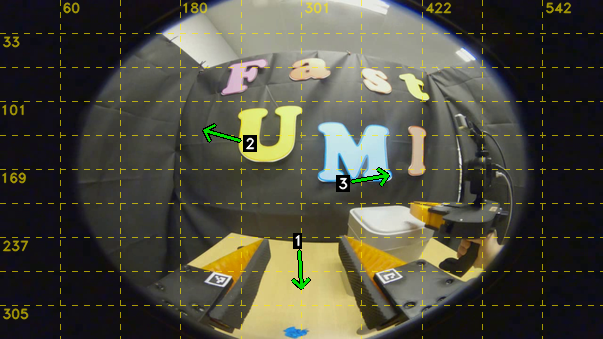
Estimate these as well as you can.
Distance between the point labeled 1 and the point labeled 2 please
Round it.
0.96 m
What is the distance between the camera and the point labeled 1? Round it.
0.35 m
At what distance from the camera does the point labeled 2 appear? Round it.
0.71 m
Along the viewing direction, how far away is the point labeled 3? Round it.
0.63 m
